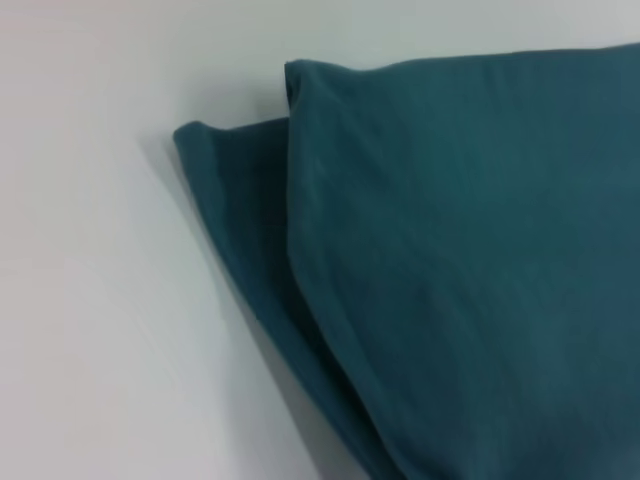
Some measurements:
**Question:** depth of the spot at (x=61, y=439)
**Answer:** 199 mm

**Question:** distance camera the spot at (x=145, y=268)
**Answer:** 234 mm

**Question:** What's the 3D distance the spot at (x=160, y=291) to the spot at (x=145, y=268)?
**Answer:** 11 mm

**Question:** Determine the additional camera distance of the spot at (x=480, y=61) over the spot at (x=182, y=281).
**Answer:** 120 mm

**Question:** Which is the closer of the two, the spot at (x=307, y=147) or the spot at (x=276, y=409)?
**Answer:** The spot at (x=276, y=409)

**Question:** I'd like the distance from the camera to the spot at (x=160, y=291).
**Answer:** 232 mm

